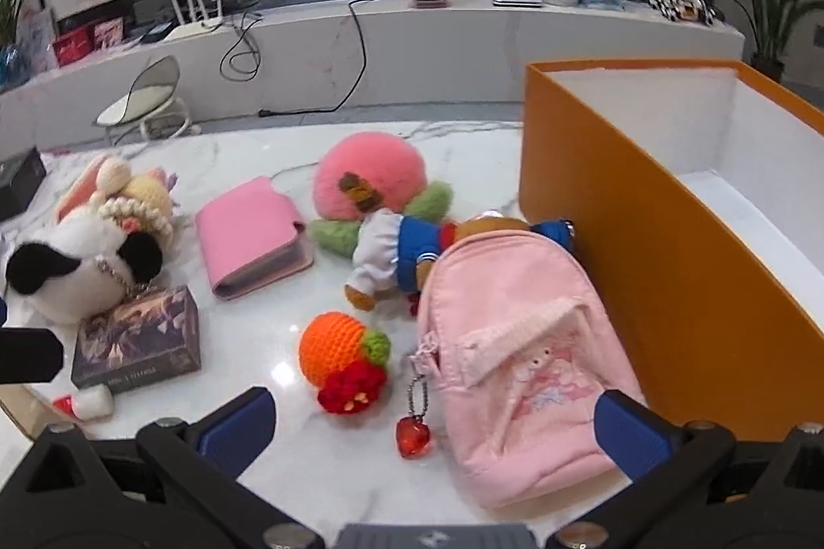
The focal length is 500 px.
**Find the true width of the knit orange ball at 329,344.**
3.9 centimeters.

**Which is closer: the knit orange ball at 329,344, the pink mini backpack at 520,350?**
The pink mini backpack.

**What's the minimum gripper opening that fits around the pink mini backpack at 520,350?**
8.3 centimeters.

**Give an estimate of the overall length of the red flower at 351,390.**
3.7 centimeters.

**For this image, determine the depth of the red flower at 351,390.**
23.7 centimeters.

